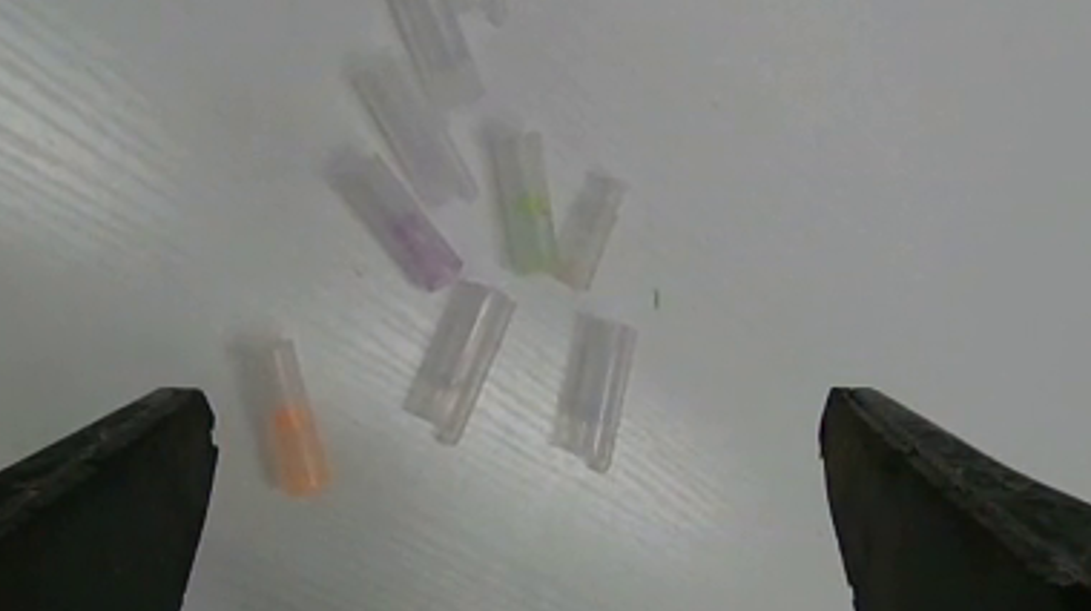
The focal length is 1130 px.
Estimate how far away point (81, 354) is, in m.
0.26
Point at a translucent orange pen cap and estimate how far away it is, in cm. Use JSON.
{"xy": [300, 457], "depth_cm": 28.8}
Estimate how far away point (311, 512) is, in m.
0.29
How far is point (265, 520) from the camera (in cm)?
28.4
